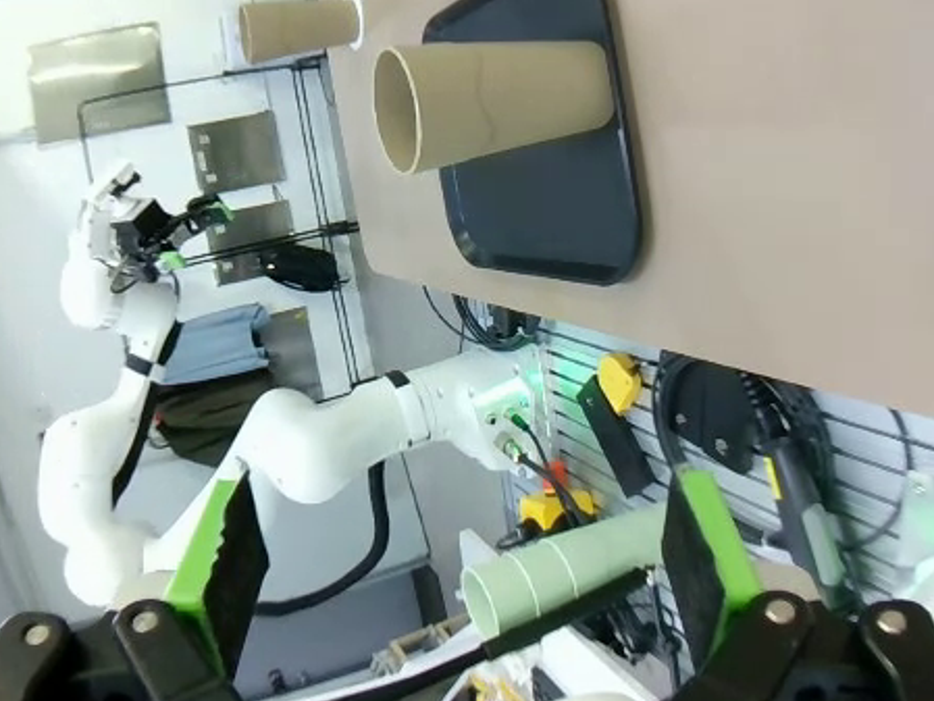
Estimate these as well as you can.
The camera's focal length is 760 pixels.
<question>From the camera's point of view, is the black tray or the cup at [454, 105] farther away?</question>
<answer>When the cup at [454, 105] and the black tray are compared by camera distance, the farther is the black tray.</answer>
<question>Looking at the cup at [454, 105], how wide is it? A rough figure will do.</question>
<answer>The width of the cup at [454, 105] is 72 mm.</answer>
<question>Determine the length of the cup at [454, 105]. A rough figure will do.</question>
<answer>The longest measurement of the cup at [454, 105] is around 166 mm.</answer>
<question>What distance is there between the cup at [454, 105] and the black tray at [552, 209]? A rough figure will do.</question>
<answer>The distance separating the cup at [454, 105] and the black tray at [552, 209] is roughly 210 mm.</answer>
